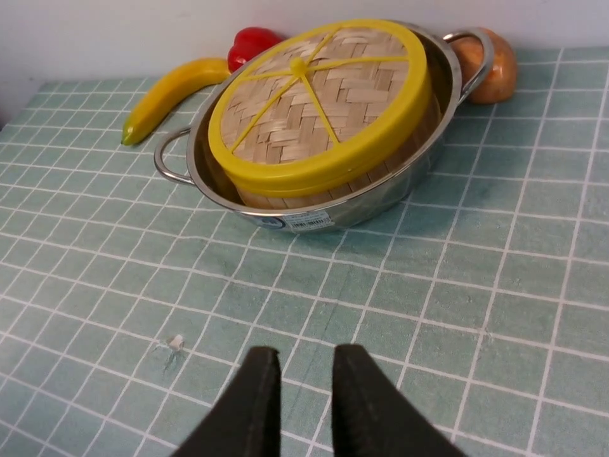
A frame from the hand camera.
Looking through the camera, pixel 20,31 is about 91 centimetres away.
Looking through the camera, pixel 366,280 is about 52 centimetres away.
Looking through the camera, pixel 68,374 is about 58 centimetres away.
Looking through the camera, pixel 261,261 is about 58 centimetres away.
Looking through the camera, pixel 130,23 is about 81 centimetres away.
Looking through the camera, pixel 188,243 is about 64 centimetres away.
